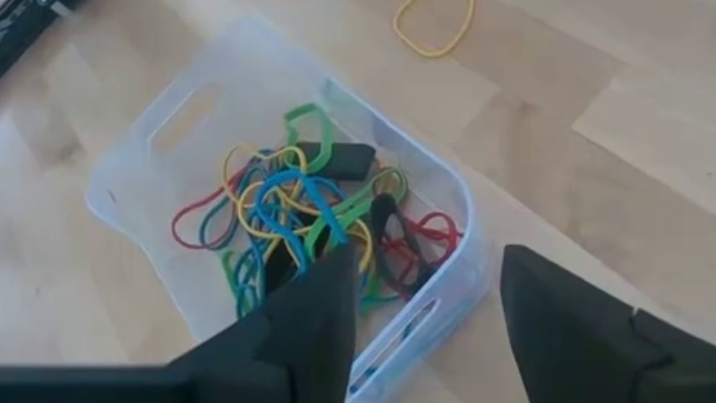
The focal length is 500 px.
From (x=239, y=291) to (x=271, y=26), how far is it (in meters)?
0.219

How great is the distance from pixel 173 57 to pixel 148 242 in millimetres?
173

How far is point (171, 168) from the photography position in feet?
1.264

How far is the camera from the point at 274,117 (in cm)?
35.8

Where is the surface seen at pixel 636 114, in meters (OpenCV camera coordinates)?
(0.142, -0.044, 0.245)

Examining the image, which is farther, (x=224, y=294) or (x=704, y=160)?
(x=224, y=294)

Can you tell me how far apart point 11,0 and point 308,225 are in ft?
1.775

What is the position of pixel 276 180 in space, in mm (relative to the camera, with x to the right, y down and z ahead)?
(-44, -11, 273)

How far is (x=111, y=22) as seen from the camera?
1.681 ft

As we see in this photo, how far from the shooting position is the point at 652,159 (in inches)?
9.20

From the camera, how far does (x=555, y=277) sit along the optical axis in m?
0.086

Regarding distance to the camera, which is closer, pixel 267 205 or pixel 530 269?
pixel 530 269

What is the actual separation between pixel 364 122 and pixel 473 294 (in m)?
0.135

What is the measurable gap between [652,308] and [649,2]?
0.557ft

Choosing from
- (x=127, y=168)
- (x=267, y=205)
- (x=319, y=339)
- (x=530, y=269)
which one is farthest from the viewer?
(x=127, y=168)

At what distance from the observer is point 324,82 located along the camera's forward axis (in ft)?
1.148

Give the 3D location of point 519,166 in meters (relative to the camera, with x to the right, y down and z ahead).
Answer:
(0.087, -0.019, 0.263)

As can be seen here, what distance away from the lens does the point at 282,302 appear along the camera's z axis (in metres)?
0.079

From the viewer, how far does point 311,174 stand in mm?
283

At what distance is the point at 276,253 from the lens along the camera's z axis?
0.273m

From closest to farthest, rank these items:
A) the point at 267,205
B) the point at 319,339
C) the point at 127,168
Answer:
the point at 319,339 → the point at 267,205 → the point at 127,168

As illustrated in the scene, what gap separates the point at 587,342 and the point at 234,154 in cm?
32.0

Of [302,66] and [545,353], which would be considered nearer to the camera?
[545,353]
